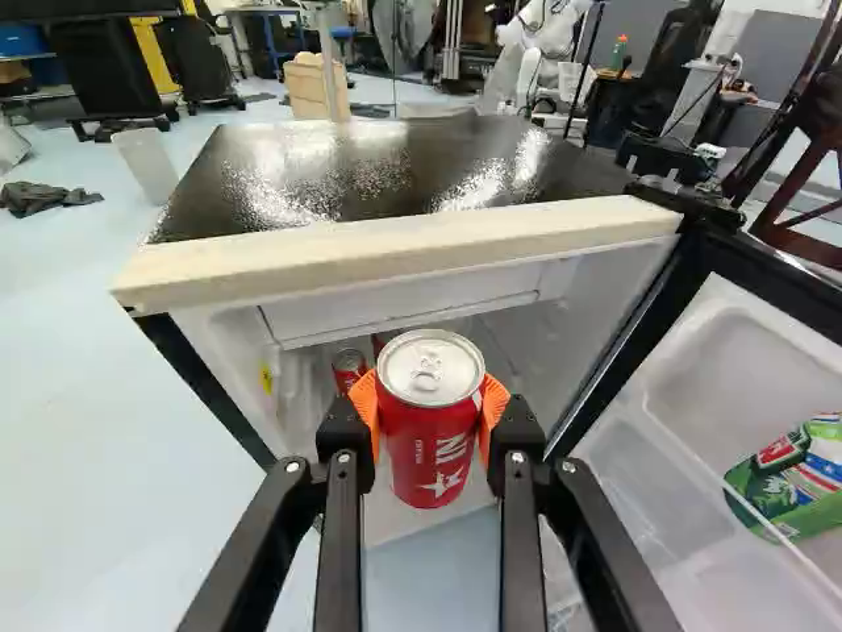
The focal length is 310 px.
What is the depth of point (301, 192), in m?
0.284
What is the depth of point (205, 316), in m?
0.218
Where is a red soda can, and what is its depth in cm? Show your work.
Location: (349, 362)
Endpoints: (335, 380), (360, 353)
Size in the image = √((360 - 335)² + (380 - 353)²) = 37 px
Actual size ≈ 6.1 cm
Depth = focal length · actual size / size in the image = 310 · 6.1 / 37 = 51.1 cm
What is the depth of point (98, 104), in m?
2.878
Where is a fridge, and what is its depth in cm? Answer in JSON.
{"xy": [729, 342], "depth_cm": 26.9}
